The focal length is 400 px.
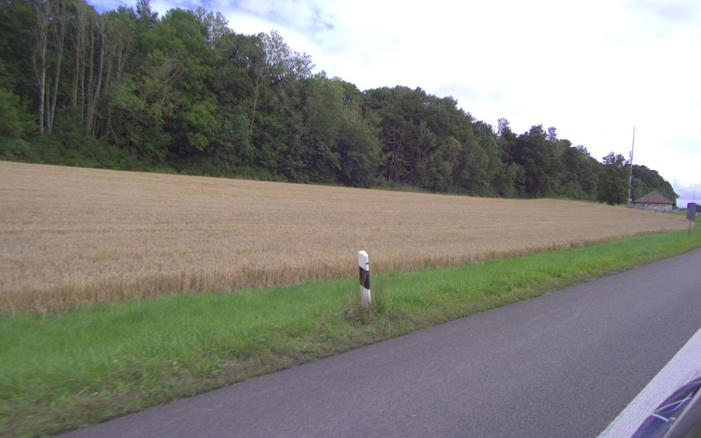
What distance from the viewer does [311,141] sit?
75202 millimetres

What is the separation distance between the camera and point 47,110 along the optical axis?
4972 cm

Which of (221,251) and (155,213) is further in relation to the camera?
(155,213)

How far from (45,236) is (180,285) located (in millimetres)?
5778

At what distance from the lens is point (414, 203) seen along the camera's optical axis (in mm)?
49890

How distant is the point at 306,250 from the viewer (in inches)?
550

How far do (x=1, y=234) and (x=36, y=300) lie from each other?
5.80 m

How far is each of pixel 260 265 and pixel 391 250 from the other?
6283 millimetres

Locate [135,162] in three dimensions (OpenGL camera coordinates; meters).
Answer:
(-28.91, 7.28, -53.52)

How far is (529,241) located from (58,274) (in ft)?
73.8

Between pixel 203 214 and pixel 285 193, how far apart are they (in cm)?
2278

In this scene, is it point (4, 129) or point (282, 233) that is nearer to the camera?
point (282, 233)

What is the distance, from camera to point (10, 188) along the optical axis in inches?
849

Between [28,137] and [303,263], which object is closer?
[303,263]

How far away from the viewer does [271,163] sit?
227ft

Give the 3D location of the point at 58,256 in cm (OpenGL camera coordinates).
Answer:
(-734, -91, -997)

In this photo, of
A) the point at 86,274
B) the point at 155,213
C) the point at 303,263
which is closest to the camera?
the point at 86,274

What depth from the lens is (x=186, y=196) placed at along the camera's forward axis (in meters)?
28.6

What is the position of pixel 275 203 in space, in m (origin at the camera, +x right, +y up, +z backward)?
(-5.68, 1.11, -30.43)

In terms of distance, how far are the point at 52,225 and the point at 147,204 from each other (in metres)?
7.77

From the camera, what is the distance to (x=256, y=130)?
69.0 metres

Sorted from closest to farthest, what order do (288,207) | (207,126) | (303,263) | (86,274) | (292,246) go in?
(86,274), (303,263), (292,246), (288,207), (207,126)

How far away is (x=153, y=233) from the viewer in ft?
47.0
